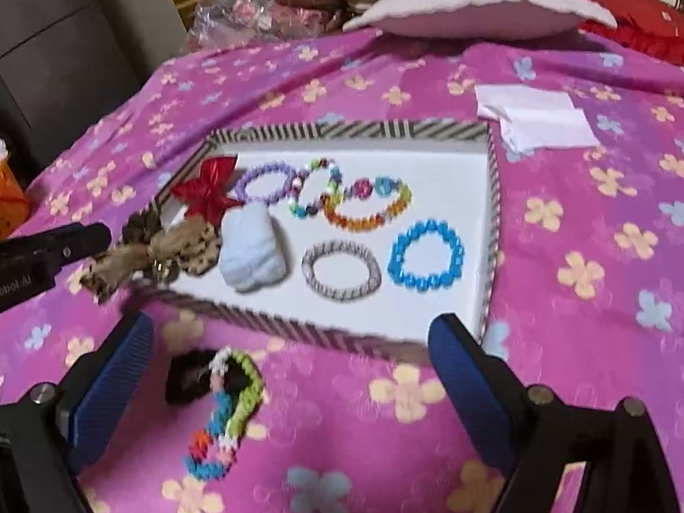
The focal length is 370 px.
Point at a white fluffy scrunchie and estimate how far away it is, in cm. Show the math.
Position in the image: (253, 253)
Opposite edges: (219, 258), (279, 238)
Size in pixels = √((279 - 219)² + (258 - 238)²) = 63 px
Real size ≈ 4.9 cm
Depth = focal length · real size / size in pixels = 370 · 4.9 / 63 = 28.8 cm
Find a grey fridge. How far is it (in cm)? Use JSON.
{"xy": [19, 16], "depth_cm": 96.2}
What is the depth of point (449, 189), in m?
0.312
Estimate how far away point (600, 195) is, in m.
0.247
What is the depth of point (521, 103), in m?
0.361
